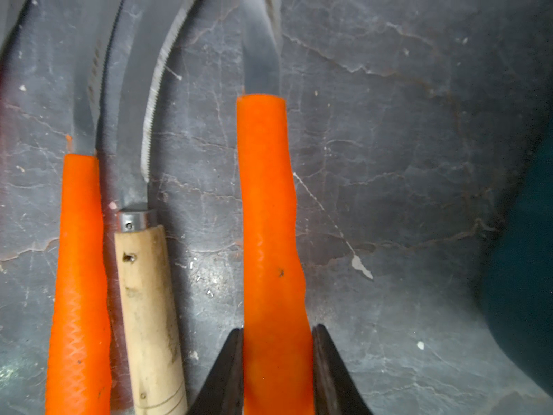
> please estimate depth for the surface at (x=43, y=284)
Roughly 0.128 metres.
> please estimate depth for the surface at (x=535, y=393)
Roughly 0.130 metres.
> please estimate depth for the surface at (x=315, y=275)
Roughly 0.124 metres.
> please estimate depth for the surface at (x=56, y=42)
Roughly 0.112 metres.
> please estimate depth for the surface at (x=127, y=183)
Roughly 0.114 metres.
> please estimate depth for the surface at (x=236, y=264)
Roughly 0.124 metres.
